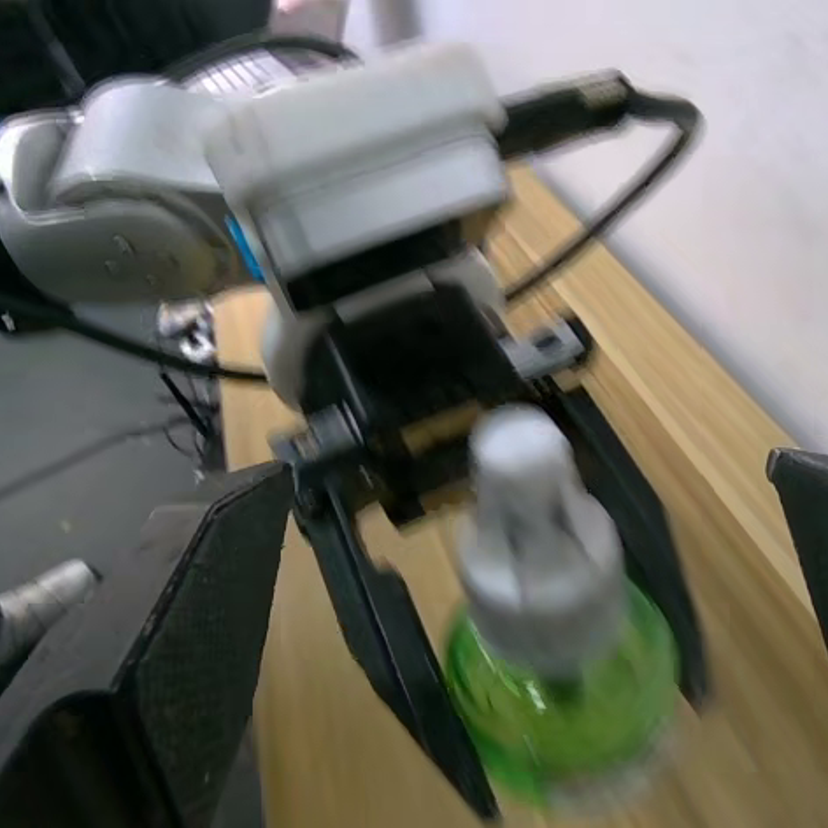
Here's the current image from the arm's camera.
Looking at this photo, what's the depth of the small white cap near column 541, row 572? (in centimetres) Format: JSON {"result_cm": 10.2}
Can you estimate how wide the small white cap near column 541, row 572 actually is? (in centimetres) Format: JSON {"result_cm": 2.5}
